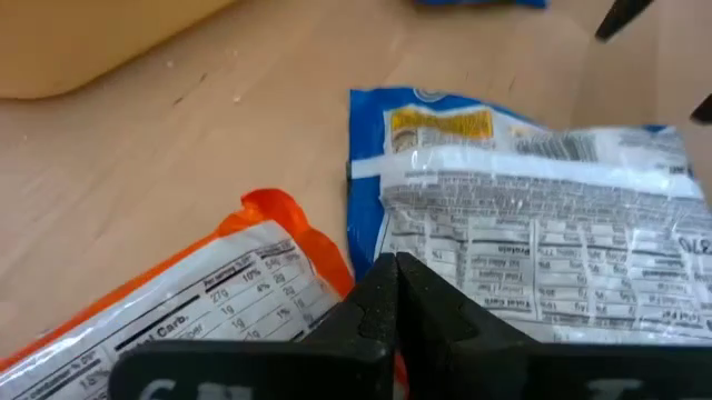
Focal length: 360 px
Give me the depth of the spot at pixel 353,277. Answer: 5.0 in
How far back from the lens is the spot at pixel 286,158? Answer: 5.3 in
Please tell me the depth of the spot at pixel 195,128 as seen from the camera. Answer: 5.2 in
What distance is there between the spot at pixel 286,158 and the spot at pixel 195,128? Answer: 1.4 in
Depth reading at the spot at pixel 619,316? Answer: 4.8 in
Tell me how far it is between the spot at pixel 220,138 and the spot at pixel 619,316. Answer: 6.1 in
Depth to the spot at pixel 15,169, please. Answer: 4.5 in
